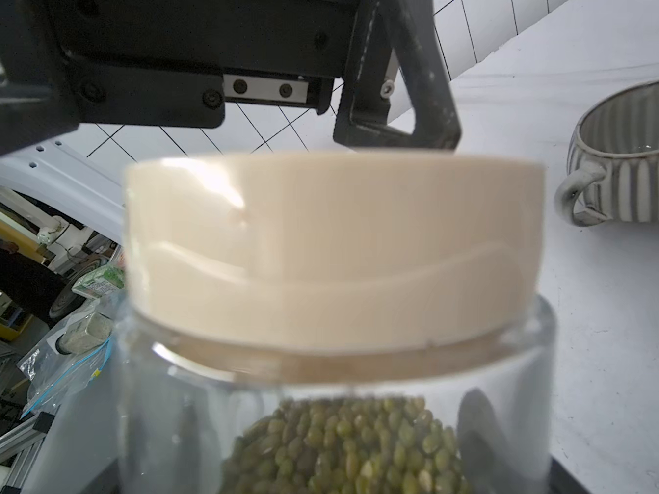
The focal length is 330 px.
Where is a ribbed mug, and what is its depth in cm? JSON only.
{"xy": [654, 153], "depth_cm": 23.1}
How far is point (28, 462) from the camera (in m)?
0.559
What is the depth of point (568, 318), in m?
0.268
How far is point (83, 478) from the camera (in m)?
0.461
